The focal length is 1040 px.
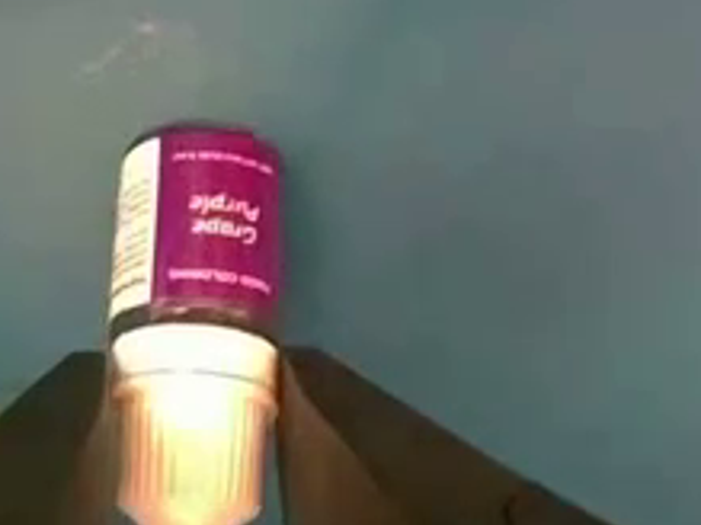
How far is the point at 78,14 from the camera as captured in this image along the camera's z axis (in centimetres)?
12.6

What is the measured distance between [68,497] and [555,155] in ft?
0.254

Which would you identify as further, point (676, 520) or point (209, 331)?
point (676, 520)

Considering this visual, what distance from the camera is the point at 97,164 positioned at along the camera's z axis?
0.128m

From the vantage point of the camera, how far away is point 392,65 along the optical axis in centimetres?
12.8

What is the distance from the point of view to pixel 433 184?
0.129 metres

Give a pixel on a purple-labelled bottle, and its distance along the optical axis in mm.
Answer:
(193, 276), 102 mm

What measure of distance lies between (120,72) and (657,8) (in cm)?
6.3

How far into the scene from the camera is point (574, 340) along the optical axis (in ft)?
0.431

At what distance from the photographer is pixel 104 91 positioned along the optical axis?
127 mm

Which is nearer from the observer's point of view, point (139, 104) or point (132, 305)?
point (132, 305)

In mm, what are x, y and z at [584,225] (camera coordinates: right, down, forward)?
(26, -4, 130)

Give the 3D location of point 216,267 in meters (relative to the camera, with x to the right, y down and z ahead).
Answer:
(-0.014, 0.000, 0.103)

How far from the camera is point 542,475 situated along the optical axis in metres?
0.132

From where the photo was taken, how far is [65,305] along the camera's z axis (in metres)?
0.128
